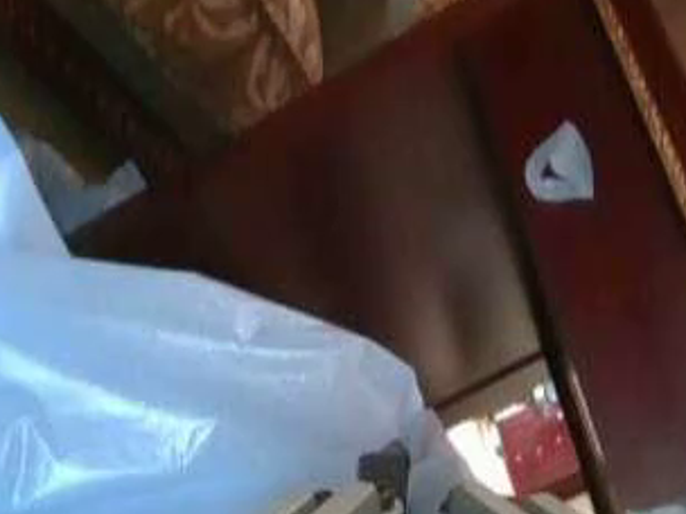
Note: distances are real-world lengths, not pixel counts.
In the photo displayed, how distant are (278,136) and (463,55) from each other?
194 millimetres

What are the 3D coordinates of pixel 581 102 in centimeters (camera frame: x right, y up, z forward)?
(21.8, 10.6, 65.9)

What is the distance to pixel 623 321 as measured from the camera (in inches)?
23.68

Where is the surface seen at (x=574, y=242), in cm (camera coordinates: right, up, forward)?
(20.2, 1.0, 63.4)

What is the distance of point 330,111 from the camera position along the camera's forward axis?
2.418ft

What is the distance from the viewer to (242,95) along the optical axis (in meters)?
1.154

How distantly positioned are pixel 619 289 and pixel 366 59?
0.297 m

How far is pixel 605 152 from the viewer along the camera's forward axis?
2.100 feet

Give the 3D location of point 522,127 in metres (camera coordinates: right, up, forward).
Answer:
(0.168, 0.091, 0.677)

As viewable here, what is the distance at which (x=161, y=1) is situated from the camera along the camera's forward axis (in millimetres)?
954

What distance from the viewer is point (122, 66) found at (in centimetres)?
111.7

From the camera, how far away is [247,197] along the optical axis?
2.479ft

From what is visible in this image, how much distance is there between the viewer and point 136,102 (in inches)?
48.52

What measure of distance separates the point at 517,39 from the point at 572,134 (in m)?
0.094

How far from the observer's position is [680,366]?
1.887 ft
